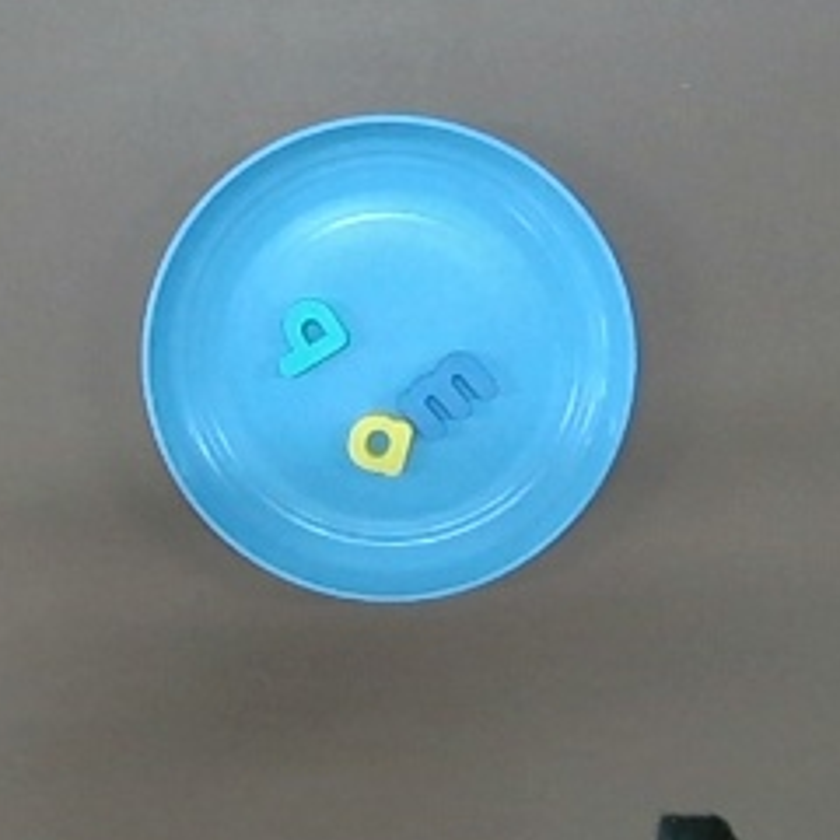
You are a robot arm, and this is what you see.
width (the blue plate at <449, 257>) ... 196 mm
